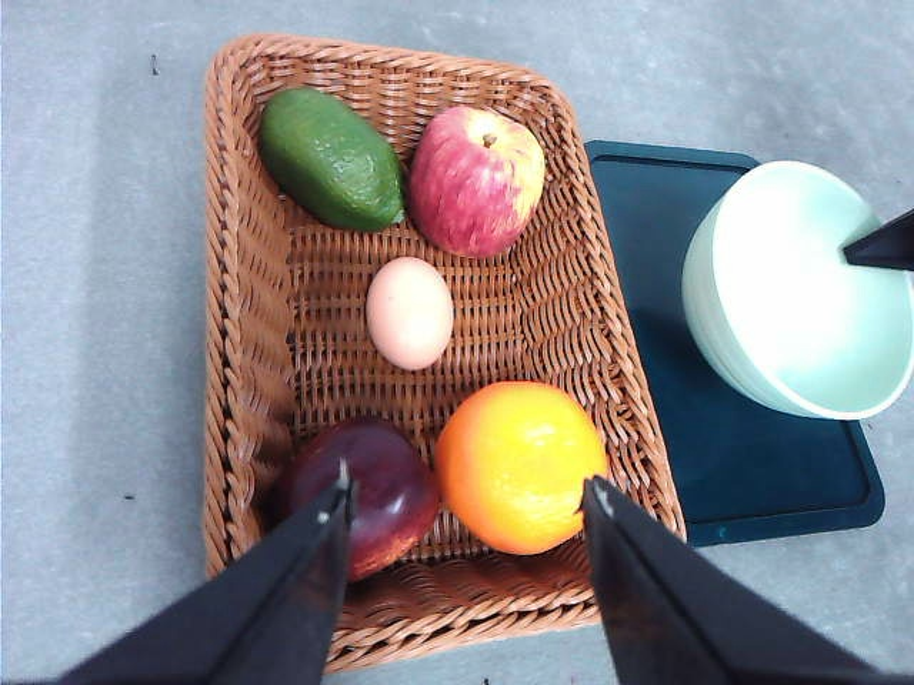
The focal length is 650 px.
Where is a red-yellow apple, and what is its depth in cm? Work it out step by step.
Location: (477, 171)
Endpoints: (449, 250), (499, 116)
Size in pixels = sqrt((499 - 449)^2 + (250 - 116)^2) = 143 px
Actual size: about 7.5 cm
Distance from the camera = focal length * actual size / size in pixels = 650 * 7.5 / 143 = 34.1 cm
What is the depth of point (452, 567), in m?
0.30
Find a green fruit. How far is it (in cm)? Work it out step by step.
Location: (324, 156)
Endpoints: (267, 105), (399, 220)
Size in pixels = sqrt((399 - 267)^2 + (220 - 105)^2) = 175 px
Actual size: about 8.5 cm
Distance from the camera = focal length * actual size / size in pixels = 650 * 8.5 / 175 = 31.6 cm
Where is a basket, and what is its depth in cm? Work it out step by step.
Location: (293, 363)
Endpoints: (207, 307), (614, 272)
Size in pixels = sqrt((614 - 207)^2 + (307 - 272)^2) = 409 px
Actual size: about 19.8 cm
Distance from the camera = focal length * actual size / size in pixels = 650 * 19.8 / 409 = 31.5 cm
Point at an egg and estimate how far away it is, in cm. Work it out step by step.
Location: (410, 306)
Endpoints: (409, 257), (409, 368)
Size in pixels = 368 - 257 = 111 px
Actual size: about 5.7 cm
Distance from the camera = focal length * actual size / size in pixels = 650 * 5.7 / 111 = 33.4 cm
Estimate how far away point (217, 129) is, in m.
0.30
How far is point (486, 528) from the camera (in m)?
0.28
